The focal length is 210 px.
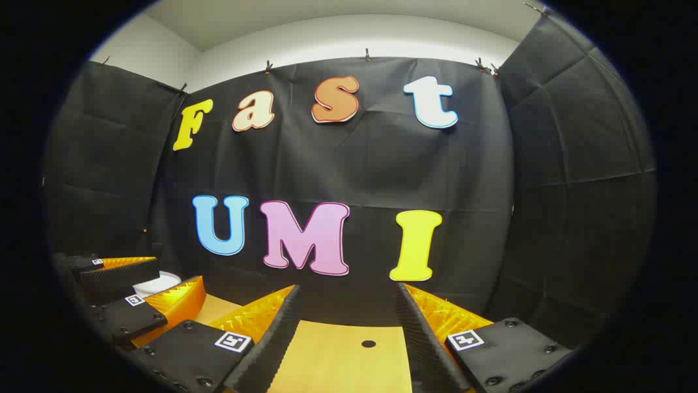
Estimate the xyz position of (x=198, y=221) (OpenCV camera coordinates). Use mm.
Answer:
(-903, 171, 1007)

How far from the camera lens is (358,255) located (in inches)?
32.95

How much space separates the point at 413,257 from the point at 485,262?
0.344 meters

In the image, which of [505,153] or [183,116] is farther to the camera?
[183,116]

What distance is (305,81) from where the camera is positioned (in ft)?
3.055

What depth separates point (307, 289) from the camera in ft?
2.862

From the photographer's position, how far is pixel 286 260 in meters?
0.889

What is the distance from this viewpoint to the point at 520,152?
2.239 feet

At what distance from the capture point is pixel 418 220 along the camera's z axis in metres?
0.804

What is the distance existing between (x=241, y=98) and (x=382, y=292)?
4.562ft

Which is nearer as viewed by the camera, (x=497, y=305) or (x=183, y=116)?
(x=497, y=305)

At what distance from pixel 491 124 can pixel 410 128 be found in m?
0.413

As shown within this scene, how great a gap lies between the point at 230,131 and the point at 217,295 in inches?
44.69

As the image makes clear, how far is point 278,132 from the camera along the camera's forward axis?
92.6 centimetres

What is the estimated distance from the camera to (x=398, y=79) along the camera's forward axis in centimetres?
85.2

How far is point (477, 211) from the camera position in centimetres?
76.0

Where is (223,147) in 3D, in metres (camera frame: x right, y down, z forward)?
(-0.706, -0.313, 0.991)

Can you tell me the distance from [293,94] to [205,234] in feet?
3.328

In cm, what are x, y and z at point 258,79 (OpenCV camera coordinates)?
(-54.0, -80.0, 98.9)

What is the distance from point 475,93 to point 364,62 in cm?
60.3
